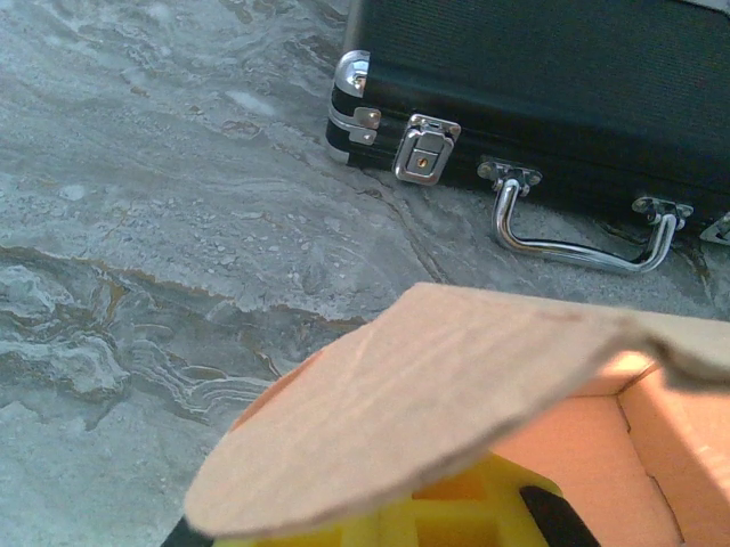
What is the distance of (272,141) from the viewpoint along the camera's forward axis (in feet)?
0.85

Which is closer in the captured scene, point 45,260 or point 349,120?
point 45,260

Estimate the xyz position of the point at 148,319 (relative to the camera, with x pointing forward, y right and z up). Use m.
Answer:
(0.187, -0.093, -0.019)

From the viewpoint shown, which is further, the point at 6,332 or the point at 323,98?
the point at 323,98

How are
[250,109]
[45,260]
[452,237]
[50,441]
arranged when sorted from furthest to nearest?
[250,109], [452,237], [45,260], [50,441]

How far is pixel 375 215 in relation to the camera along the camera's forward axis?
0.24 m

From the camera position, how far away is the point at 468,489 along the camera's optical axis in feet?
0.23

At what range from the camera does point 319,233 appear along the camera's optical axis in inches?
9.07

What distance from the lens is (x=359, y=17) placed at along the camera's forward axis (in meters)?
0.23

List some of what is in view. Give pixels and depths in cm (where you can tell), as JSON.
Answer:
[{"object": "marbled table", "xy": [149, 228], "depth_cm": 21.1}, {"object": "paper box", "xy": [456, 389]}]

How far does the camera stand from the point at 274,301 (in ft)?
0.67

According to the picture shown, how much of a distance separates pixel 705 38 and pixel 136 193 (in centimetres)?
38.7

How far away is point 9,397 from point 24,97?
17.1 centimetres

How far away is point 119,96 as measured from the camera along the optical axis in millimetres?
255

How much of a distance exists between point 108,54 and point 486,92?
0.23m

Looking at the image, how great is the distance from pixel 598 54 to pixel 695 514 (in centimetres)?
24.4

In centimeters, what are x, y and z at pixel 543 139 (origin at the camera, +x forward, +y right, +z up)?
(22.8, 8.8, 6.9)

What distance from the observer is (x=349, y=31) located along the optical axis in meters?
0.23
